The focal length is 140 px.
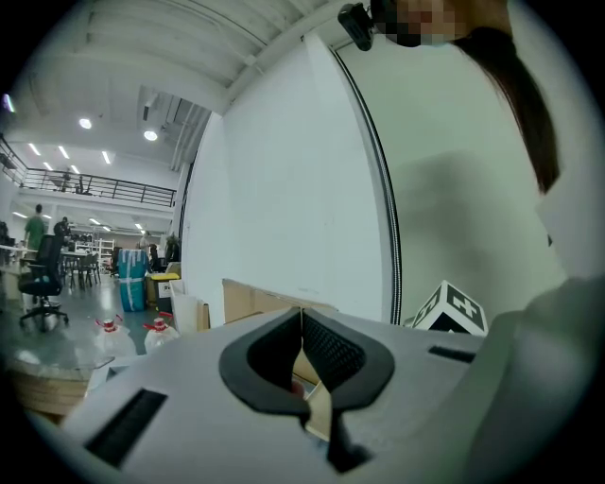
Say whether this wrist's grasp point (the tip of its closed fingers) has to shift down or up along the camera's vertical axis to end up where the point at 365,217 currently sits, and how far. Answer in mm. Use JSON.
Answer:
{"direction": "up", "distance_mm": 95}

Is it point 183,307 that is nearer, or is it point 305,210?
point 305,210

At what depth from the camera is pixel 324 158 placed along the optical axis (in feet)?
1.089

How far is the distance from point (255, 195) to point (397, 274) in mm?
586

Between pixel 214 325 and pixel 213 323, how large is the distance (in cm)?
1.8

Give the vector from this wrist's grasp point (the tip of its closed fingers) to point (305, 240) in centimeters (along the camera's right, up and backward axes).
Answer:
(0.1, 5.2, -25.2)

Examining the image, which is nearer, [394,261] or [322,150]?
[322,150]

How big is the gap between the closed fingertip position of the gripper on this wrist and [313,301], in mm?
239

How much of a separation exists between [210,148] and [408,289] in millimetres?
2060

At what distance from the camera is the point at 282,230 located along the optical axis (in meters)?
0.428

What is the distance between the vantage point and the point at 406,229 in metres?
0.385

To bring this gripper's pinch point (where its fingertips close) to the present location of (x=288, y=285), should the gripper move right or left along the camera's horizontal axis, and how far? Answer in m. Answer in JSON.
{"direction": "left", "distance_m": 0.046}

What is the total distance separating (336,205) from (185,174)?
6.988 meters

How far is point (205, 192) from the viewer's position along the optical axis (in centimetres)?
111.9

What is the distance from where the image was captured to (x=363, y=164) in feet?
0.860

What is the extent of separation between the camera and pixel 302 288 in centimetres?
36.0

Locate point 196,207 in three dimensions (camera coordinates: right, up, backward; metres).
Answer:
(-1.154, 0.354, -1.326)

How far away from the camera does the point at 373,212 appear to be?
246mm

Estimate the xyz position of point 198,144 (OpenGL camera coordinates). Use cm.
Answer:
(-373.6, 344.7, -386.4)

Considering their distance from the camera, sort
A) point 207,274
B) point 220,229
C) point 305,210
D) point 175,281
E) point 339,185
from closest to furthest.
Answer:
1. point 339,185
2. point 305,210
3. point 220,229
4. point 207,274
5. point 175,281

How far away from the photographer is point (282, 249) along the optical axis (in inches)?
16.60

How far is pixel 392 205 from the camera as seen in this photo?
1.348ft

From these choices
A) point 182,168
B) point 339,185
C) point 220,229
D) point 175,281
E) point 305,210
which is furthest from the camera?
point 182,168

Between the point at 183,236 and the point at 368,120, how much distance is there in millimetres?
2351

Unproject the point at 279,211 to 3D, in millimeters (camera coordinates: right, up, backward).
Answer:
(-72, 91, -444)

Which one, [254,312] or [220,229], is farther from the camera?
[220,229]

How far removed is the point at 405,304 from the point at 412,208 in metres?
0.303
